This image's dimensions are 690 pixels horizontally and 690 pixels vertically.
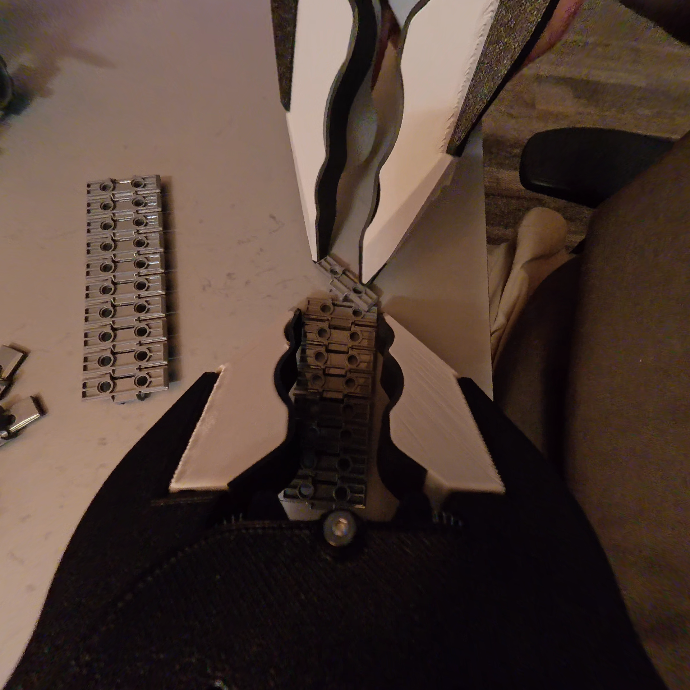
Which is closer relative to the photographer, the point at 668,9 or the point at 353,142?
the point at 353,142

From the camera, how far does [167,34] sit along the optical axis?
19.3 centimetres

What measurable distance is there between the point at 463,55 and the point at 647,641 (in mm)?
217

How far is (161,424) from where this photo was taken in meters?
0.075

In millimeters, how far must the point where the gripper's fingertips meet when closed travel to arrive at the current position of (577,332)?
126

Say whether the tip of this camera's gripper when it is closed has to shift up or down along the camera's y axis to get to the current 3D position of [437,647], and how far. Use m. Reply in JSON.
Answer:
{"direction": "down", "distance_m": 0.056}

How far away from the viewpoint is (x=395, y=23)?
12.1cm

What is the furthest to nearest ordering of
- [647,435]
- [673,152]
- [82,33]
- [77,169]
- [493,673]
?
[82,33]
[77,169]
[673,152]
[647,435]
[493,673]

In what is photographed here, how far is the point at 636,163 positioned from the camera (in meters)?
0.292

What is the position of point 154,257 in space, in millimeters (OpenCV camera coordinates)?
(-98, -45, 149)

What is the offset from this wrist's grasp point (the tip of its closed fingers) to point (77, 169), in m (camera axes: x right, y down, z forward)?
(-0.154, -0.087, 0.014)

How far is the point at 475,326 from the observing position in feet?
0.519

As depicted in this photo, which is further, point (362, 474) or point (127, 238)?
point (127, 238)

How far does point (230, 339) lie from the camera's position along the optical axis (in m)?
0.149

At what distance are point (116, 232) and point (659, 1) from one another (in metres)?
0.345

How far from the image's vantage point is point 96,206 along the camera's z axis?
0.154 meters

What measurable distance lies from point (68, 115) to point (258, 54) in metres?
0.124

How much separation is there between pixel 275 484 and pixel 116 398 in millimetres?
110

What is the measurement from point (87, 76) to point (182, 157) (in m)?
0.086

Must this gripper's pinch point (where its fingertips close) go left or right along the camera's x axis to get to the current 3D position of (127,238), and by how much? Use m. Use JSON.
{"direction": "left", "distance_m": 0.114}

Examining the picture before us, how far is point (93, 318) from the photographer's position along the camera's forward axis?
0.141m

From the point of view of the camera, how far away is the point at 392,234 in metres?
0.126

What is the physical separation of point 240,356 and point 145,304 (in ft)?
0.254

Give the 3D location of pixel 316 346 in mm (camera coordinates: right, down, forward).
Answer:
(-14, 1, 144)

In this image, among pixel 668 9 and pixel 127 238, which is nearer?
pixel 127 238

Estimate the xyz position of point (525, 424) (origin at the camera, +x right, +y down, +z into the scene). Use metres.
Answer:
(0.109, 0.048, 0.175)

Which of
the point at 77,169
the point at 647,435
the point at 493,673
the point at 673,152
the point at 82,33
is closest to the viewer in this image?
the point at 493,673
